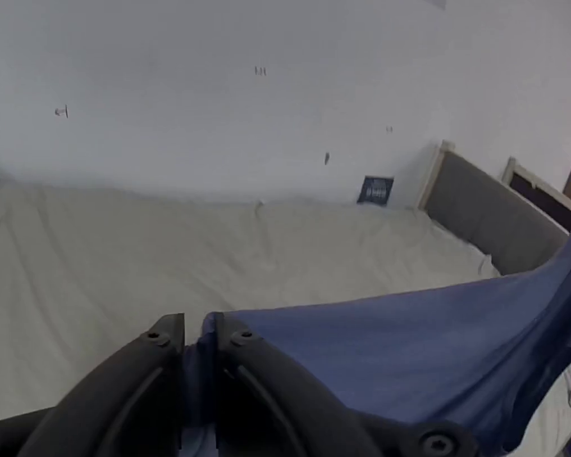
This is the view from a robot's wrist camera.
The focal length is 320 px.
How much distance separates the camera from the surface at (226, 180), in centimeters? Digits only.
113.9
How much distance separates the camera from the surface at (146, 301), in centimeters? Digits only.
63.4
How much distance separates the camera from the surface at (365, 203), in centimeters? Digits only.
146.0
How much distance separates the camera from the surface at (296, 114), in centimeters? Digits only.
109.5
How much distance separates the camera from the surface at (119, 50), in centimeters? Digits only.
75.2
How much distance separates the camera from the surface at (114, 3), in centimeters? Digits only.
66.3
